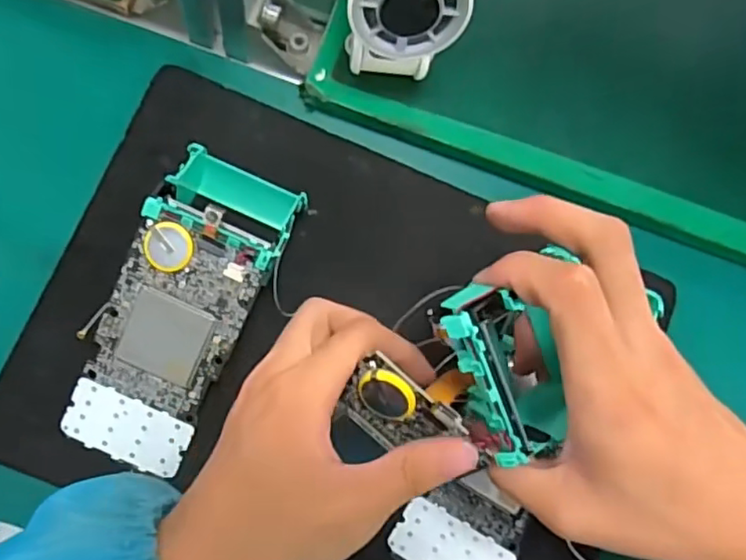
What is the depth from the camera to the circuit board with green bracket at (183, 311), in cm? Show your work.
Opposite edges: (242, 169), (103, 453)
True size parallel to the image plane ≈ 16.8 cm
Apparent size = √((242 − 103)² + (453 − 169)²) = 316 px
Focal length ≈ 620 px
Distance from the camera = focal length × true size ÷ apparent size = 620 × 16.8 ÷ 316 = 33.0 cm
